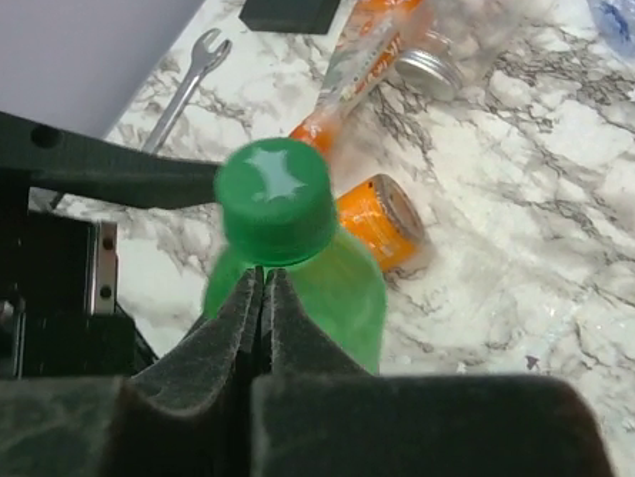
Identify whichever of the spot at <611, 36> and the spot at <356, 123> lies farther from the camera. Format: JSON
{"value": "spot at <356, 123>"}

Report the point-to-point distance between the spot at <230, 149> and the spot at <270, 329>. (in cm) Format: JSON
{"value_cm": 47.1}

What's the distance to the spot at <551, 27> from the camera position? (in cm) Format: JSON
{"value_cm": 43.1}

